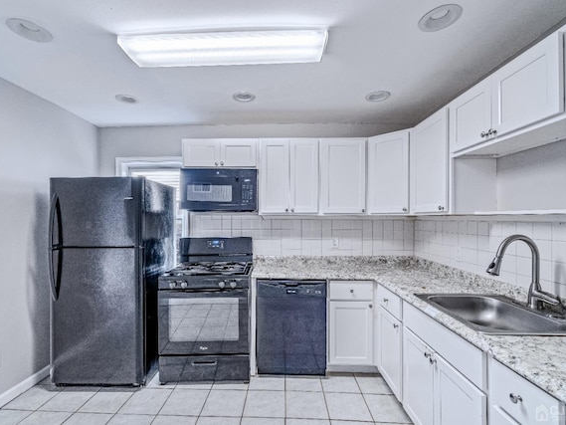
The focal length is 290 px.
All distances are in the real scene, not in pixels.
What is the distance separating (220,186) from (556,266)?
93.5 inches

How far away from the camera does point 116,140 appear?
3.18 m

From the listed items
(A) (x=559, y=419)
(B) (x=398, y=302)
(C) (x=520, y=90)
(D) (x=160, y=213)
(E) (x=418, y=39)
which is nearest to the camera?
(A) (x=559, y=419)

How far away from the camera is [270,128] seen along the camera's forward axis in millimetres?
3116

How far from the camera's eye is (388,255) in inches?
121

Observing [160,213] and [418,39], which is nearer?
[418,39]

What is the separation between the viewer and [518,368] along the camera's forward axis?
3.32 ft

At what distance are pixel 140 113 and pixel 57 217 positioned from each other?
4.01 feet

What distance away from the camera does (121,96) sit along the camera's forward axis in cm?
240

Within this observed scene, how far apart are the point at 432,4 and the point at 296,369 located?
2.63 m

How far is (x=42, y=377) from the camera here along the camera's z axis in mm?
2375

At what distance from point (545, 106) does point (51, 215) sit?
3100 mm

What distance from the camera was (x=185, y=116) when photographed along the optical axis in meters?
2.89

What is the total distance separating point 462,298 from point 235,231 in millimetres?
2074

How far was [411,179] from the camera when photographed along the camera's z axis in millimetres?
2510

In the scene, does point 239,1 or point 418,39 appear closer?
point 239,1

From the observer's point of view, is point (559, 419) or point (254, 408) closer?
point (559, 419)

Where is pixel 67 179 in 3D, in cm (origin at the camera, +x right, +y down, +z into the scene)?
(-173, -26, 225)

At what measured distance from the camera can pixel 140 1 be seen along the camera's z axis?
1354mm

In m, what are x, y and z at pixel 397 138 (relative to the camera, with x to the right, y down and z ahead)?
(1.01, -0.65, 2.59)

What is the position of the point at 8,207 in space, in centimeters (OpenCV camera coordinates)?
(-208, -4, 211)

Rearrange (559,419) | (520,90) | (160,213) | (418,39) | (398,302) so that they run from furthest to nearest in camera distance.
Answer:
(160,213)
(398,302)
(418,39)
(520,90)
(559,419)

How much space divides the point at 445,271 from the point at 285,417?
5.54 feet
